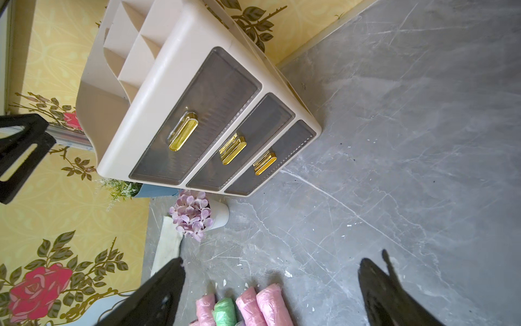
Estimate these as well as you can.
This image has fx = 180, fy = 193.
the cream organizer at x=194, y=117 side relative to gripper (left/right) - left
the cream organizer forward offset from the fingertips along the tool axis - 5.0 inches
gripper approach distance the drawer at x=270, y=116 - 6.9 inches
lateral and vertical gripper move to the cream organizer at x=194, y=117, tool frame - left by 3.0 inches, up by 1.7 inches
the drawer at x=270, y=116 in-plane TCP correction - right by 0.1 inches, up by 1.3 inches
